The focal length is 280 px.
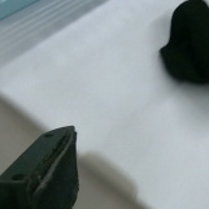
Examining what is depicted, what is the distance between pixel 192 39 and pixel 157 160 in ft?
0.35

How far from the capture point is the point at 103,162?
182 millimetres

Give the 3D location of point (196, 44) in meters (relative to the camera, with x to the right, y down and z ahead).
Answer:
(0.075, -0.049, 0.224)

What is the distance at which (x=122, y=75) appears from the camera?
0.719 feet

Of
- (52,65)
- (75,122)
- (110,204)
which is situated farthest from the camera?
(52,65)

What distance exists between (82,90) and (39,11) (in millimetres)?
80

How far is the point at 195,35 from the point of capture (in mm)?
226

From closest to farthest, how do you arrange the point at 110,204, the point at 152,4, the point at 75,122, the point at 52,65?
the point at 110,204, the point at 75,122, the point at 52,65, the point at 152,4

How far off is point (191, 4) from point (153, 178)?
0.493 ft

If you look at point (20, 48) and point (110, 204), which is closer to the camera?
point (110, 204)

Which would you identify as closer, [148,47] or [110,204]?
[110,204]

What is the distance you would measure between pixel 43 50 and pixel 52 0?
5.3 cm

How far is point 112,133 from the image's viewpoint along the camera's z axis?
0.635 ft

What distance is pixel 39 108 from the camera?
0.646 ft

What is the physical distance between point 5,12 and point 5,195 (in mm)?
189

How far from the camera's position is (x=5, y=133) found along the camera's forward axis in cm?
18.5

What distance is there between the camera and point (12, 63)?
213 millimetres

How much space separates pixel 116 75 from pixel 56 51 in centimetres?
4.8

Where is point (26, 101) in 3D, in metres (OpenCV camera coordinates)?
(-0.051, -0.001, 0.198)

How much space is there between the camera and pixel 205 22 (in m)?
0.23

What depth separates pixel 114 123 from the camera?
0.648 feet

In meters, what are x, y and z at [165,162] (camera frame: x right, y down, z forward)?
(0.042, 0.040, 0.187)

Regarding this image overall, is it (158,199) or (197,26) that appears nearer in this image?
(158,199)
